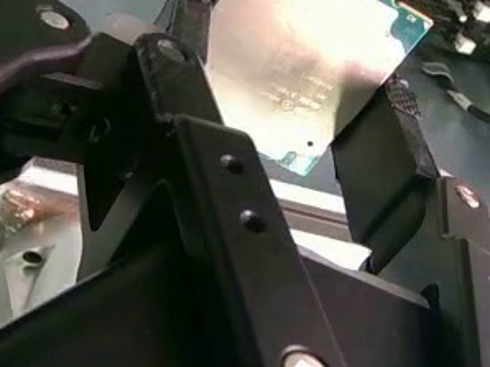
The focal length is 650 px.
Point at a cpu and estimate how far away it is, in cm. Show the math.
Position in the image: (291, 60)
Edge pixels: (212, 10), (367, 99)
Span in pixels = √((367 − 212)² + (99 − 10)²) = 179 px
True span ≈ 4.3 cm
Distance from the camera = focal length × true span ÷ span in pixels = 650 × 4.3 ÷ 179 = 15.6 cm
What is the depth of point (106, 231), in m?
0.101
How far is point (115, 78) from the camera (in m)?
0.112
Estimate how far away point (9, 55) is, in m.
0.093
